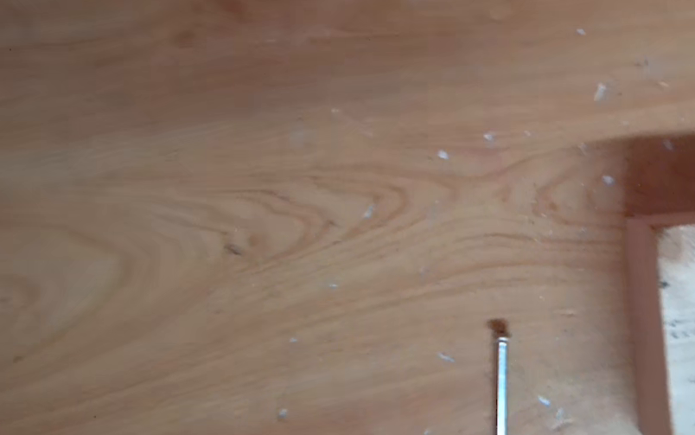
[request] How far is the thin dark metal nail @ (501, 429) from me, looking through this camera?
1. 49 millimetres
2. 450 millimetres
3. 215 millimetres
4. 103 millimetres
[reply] 3
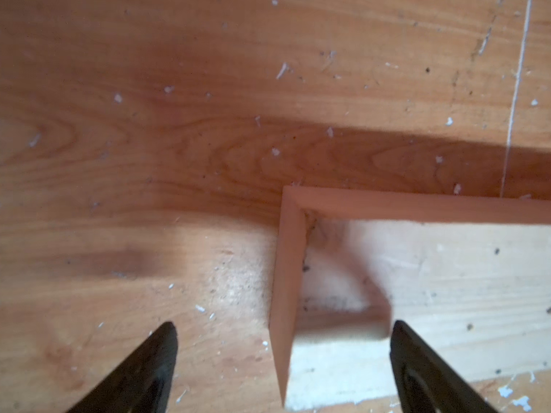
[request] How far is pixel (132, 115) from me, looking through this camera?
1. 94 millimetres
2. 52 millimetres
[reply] 1
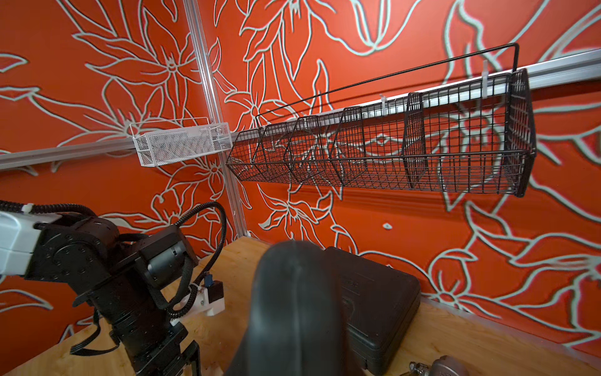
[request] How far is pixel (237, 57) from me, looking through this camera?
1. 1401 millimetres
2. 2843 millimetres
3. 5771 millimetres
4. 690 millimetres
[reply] 4
